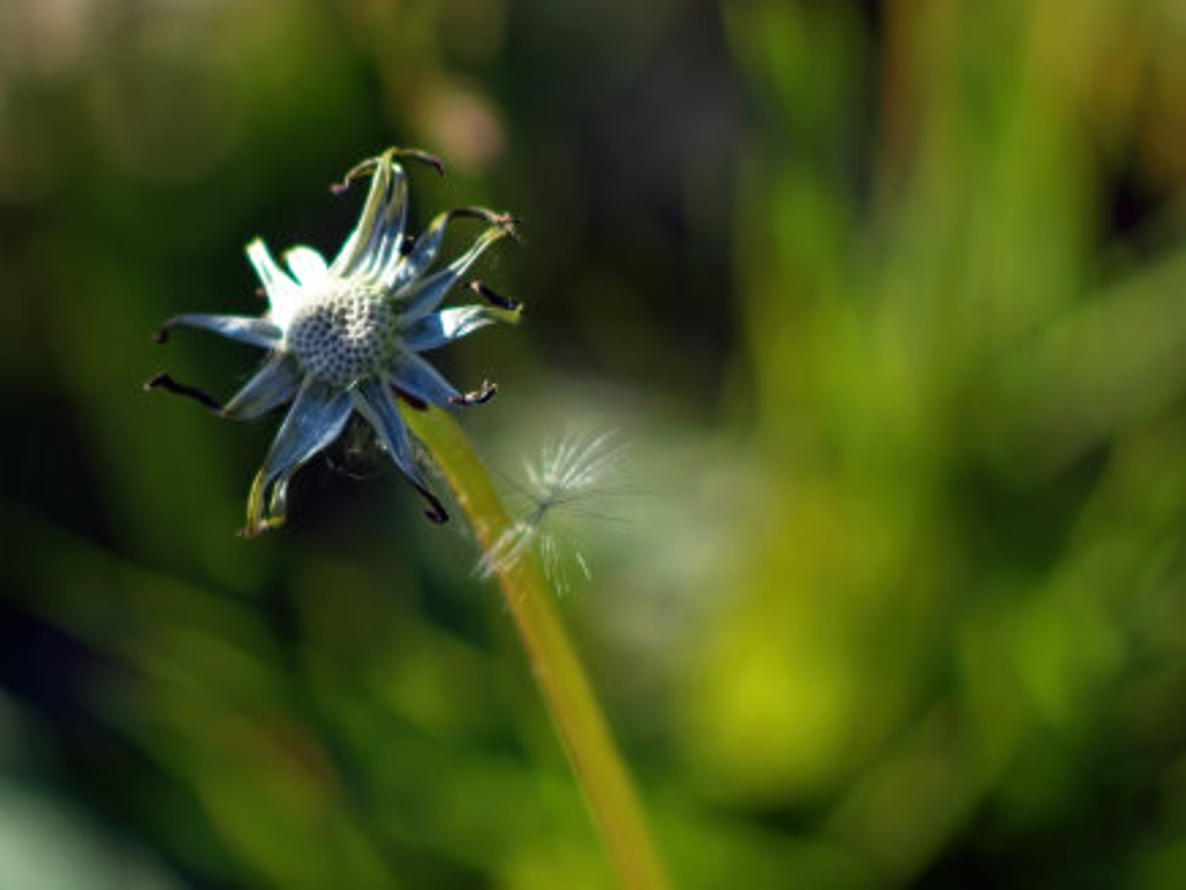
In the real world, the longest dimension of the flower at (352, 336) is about 29 mm.
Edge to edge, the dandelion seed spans 7 mm.
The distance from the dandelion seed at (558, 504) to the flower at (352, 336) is 20 mm.
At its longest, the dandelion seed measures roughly 14 mm.
